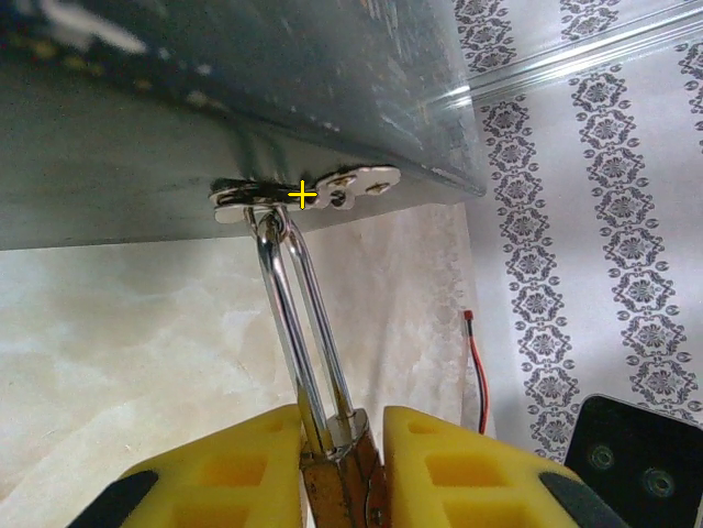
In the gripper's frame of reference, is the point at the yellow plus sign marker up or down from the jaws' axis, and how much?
4.8 cm up
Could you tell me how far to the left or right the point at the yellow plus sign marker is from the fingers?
0.9 cm left
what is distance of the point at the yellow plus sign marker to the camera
8.2 cm
